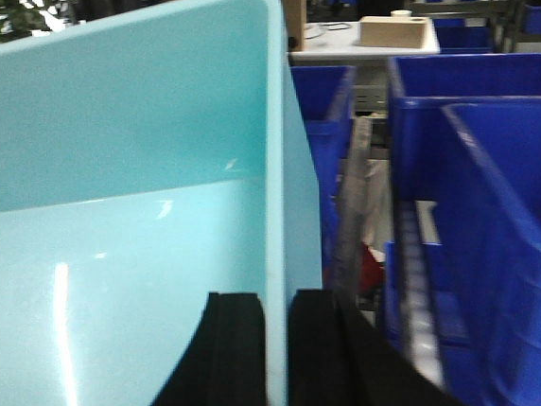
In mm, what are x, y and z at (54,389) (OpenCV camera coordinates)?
(-87, 75, 192)

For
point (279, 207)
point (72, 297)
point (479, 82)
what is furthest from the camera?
point (479, 82)

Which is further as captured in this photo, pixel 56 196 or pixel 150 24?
pixel 56 196

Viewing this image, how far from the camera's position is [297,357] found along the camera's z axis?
3.66 inches

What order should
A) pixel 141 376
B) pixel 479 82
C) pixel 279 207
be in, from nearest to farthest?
pixel 279 207 → pixel 141 376 → pixel 479 82

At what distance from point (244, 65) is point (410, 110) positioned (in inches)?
22.37

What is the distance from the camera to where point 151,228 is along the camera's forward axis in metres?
0.223

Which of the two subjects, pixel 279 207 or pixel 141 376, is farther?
pixel 141 376

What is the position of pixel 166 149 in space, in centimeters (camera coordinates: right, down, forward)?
(-4.6, -2.4, 20.9)

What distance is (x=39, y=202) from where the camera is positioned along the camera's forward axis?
9.72 inches

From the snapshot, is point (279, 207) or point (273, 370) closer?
point (273, 370)

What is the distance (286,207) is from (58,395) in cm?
13.1

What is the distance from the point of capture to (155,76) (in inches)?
7.22

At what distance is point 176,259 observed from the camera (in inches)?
8.30

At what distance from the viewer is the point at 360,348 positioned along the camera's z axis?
8.8 cm

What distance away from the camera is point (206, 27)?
161mm

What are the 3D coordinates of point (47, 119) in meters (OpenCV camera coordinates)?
(-0.106, -0.040, 0.225)

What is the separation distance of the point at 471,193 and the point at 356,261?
0.277 m

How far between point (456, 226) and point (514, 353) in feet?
0.725

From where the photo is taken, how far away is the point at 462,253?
537 millimetres

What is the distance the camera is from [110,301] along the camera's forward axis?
8.16 inches

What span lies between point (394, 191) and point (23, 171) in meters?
0.611

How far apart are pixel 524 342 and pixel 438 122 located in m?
0.401
